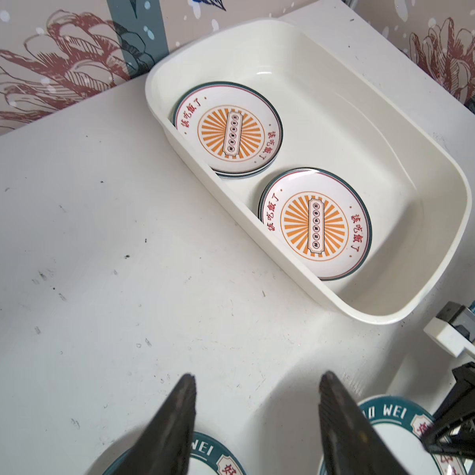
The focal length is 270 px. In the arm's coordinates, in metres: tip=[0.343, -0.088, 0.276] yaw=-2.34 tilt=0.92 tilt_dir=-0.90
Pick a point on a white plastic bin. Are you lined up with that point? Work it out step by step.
White plastic bin: at (455, 206)
Going straight down, the gripper lands at: (218, 375)
Offset right in the image ≈ 0.343 m
Offset up in the image ≈ 0.211 m
Image right, in the arm's axes = (cos(yaw), sin(yaw)) = (cos(-2.34), sin(-2.34)) = (-0.696, -0.718)
Image up, in the arm's axes = (-sin(yaw), cos(yaw)) = (0.718, -0.696)
Move = offset right * image right + offset up * image up = 0.343 * (-0.696, -0.718) + 0.211 * (0.718, -0.696) = (-0.087, -0.393) m
Target = tip + move = (0.343, -0.088) + (-0.087, -0.393) = (0.256, -0.481) m
Length of the move = sqrt((-0.087)^2 + (-0.393)^2) = 0.403 m
Lined up (within 0.02 m)? 0.403 >= 0.02, so no
